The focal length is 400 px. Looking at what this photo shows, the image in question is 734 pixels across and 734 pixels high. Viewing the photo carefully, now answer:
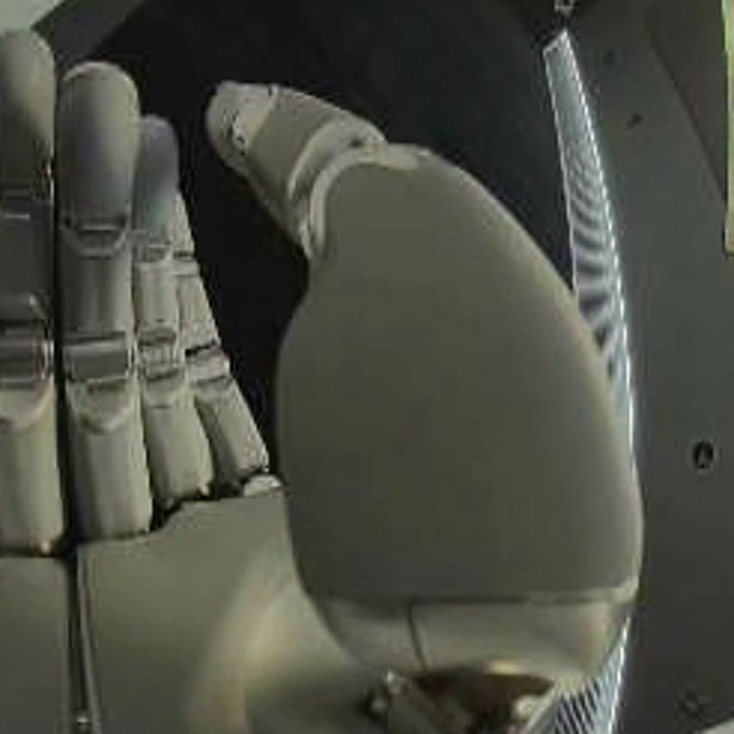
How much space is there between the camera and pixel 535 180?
1749 millimetres

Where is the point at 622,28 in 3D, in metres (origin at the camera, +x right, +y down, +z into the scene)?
(1.562, -1.412, 1.741)

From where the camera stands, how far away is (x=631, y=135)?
1.545 metres

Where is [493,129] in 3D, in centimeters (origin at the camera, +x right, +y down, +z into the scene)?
(57.7, -78.4, 157.3)

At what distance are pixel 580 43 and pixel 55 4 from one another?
2.840 meters

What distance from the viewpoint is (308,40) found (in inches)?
38.54

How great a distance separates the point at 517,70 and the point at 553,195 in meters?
0.620

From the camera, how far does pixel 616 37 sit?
1.772 meters

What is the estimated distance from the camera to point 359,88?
1086 mm

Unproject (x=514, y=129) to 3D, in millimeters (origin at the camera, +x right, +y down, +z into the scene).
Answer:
(734, -854, 1711)

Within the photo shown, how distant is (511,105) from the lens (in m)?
1.754

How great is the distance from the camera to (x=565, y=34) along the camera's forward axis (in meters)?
2.166

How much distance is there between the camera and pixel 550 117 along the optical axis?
207.2cm

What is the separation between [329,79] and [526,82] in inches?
60.04

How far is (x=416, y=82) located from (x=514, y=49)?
118.1cm

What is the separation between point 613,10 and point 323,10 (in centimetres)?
203.0

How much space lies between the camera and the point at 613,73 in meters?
1.740

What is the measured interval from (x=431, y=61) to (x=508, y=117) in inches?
21.02
